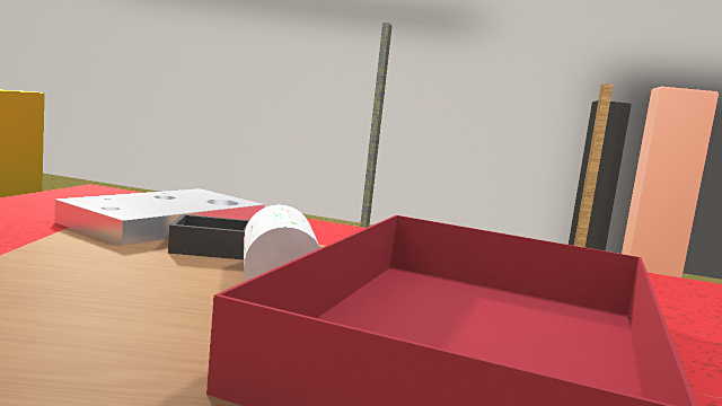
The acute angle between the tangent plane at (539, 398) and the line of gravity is 0 degrees.
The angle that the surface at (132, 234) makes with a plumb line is 0 degrees.
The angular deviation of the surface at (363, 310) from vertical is 90 degrees.
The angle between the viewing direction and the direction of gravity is 81 degrees.
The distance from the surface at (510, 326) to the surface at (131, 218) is 37.9 centimeters.
